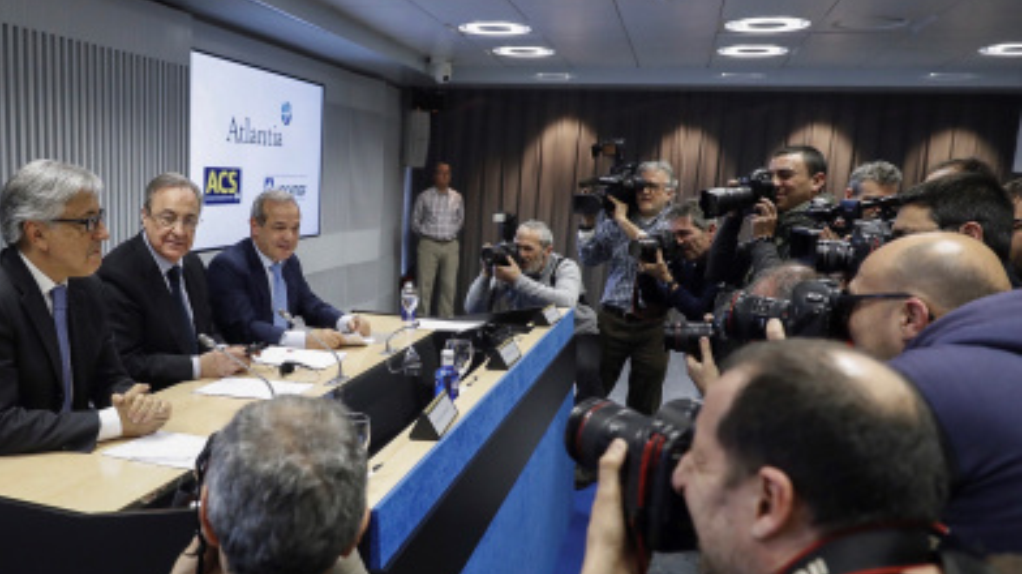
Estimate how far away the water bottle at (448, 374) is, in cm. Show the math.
Opposite edges: (446, 348), (452, 399)
Real size ≈ 13.2 cm
Apparent size = √((452 − 446)² + (399 − 348)²) = 51 px
Focal length ≈ 810 px
Distance from the camera = focal length × real size ÷ apparent size = 810 × 13.2 ÷ 51 = 209.6 cm
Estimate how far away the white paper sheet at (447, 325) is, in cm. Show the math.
Opposite edges: (417, 324), (483, 326)
Real size ≈ 26.5 cm
Apparent size = √((483 − 417)² + (326 − 324)²) = 66 px
Distance from the camera = focal length × real size ÷ apparent size = 810 × 26.5 ÷ 66 = 325.2 cm
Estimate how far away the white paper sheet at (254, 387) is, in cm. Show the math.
Opposite edges: (197, 388), (312, 387)
Real size ≈ 31.3 cm
Apparent size = √((312 − 197)² + (388 − 387)²) = 115 px
Distance from the camera = focal length × real size ÷ apparent size = 810 × 31.3 ÷ 115 = 220.5 cm
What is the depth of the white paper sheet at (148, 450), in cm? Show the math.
Opposite edges: (103, 446), (196, 459)
Real size ≈ 19.8 cm
Apparent size = √((196 − 103)² + (459 − 446)²) = 94 px
Distance from the camera = focal length × real size ÷ apparent size = 810 × 19.8 ÷ 94 = 170.6 cm
